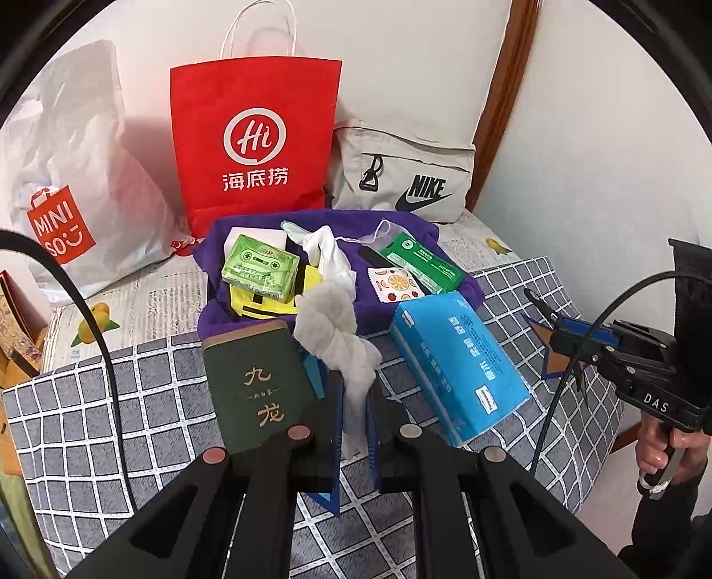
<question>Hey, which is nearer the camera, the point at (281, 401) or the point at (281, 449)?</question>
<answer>The point at (281, 449)</answer>
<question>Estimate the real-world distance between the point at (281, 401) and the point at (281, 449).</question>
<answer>About 12.4 centimeters</answer>
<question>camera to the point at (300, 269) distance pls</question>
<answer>About 31.5 centimeters</answer>
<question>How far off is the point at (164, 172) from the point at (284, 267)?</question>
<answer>About 34.6 centimeters</answer>
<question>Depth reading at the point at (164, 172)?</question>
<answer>About 36.3 centimeters</answer>
